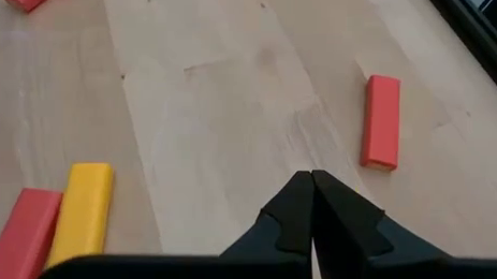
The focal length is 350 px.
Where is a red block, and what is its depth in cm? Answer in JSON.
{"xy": [382, 121], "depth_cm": 25.6}
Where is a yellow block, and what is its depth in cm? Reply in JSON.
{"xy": [82, 213], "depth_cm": 20.2}
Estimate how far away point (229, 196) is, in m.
0.231
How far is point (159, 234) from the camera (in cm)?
21.5
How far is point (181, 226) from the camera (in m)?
0.218
